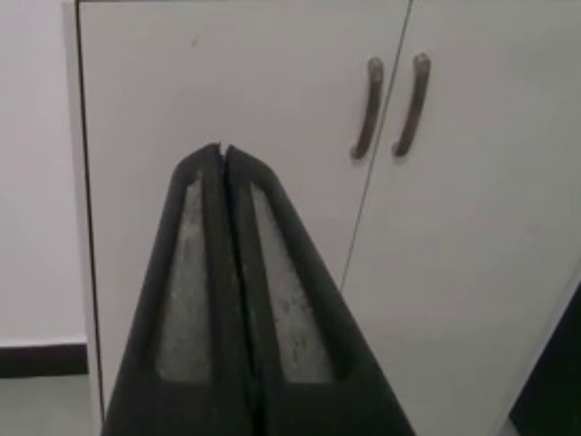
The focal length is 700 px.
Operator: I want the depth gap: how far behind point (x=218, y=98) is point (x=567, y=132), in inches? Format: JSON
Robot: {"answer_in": 4.1}
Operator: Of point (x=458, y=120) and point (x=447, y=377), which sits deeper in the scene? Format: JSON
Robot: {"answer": "point (x=447, y=377)"}
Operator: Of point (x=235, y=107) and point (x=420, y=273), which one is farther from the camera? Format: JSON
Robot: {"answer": "point (x=420, y=273)"}
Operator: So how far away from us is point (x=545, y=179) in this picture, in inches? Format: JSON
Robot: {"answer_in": 23.8}
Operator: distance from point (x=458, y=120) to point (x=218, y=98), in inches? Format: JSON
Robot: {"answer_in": 7.2}
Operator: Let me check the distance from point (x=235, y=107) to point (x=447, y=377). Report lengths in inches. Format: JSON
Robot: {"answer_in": 16.3}
